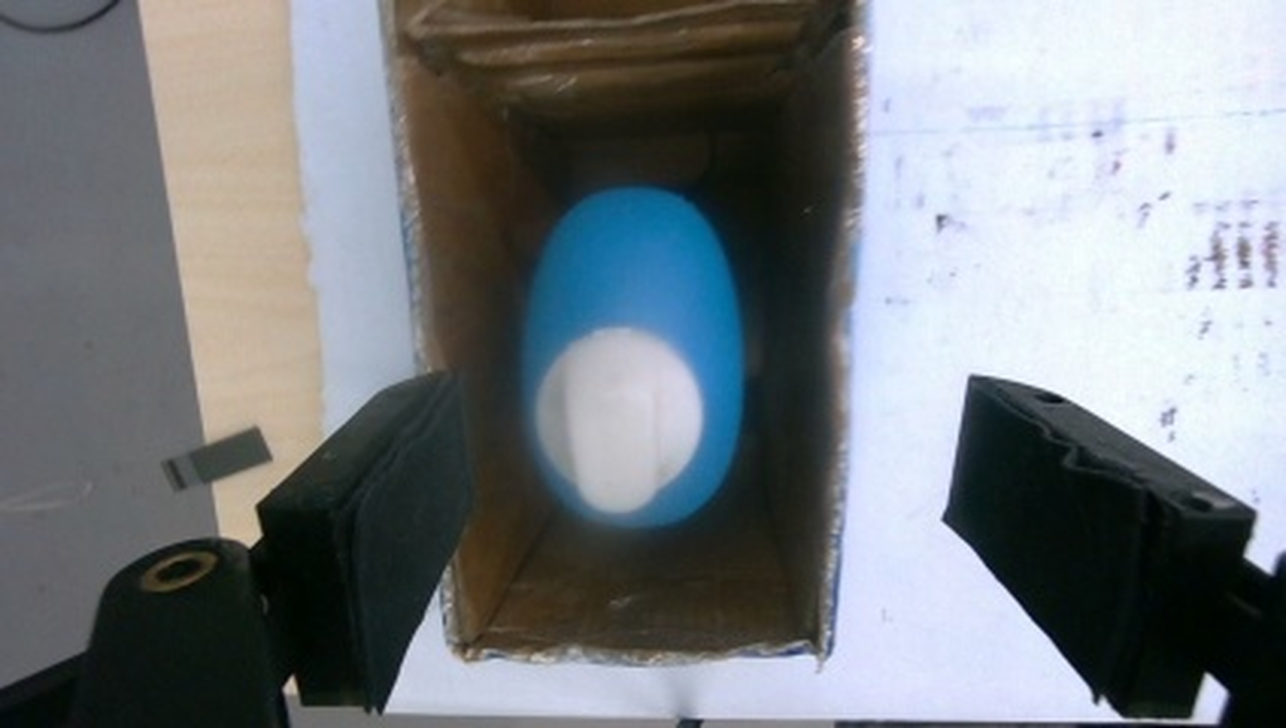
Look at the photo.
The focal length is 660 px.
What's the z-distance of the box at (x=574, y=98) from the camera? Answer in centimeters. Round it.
21 centimeters.

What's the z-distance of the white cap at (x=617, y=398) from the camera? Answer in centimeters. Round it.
12 centimeters.

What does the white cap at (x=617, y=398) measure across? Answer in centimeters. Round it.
3 centimeters.

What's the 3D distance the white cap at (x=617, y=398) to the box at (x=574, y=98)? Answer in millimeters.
132 millimeters.

